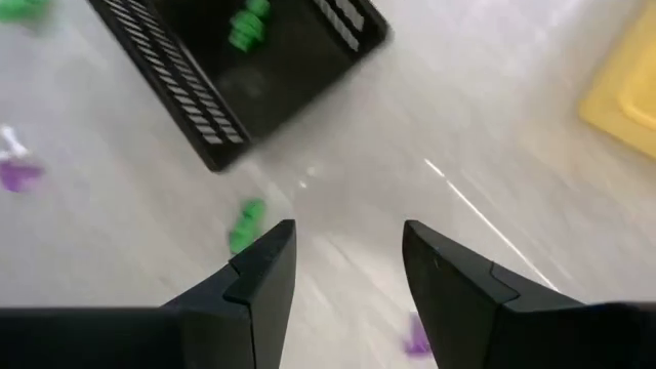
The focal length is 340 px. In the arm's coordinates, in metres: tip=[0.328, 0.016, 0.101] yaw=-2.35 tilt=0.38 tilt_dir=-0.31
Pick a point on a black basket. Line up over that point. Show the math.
Black basket: pixel (231, 91)
Going straight down, the gripper lands at: (371, 207)
Gap right in the picture: about -0.090 m
Gap up in the picture: about 0.074 m
Picture right, in the arm's axes = (cos(yaw), sin(yaw)) = (cos(-2.35), sin(-2.35)) = (-0.703, -0.711)
Picture up, in the arm's axes = (-sin(yaw), cos(yaw)) = (0.711, -0.703)
Move = gap right * picture right + gap up * picture up = -0.090 * (-0.703, -0.711) + 0.074 * (0.711, -0.703) = (0.116, 0.012) m
New position = tip + move = (0.328, 0.016) + (0.116, 0.012) = (0.444, 0.028) m
Distance to move = sqrt(0.116^2 + 0.012^2) = 0.117 m
Already lined up (within 0.02 m)? 0.117 >= 0.02, so no
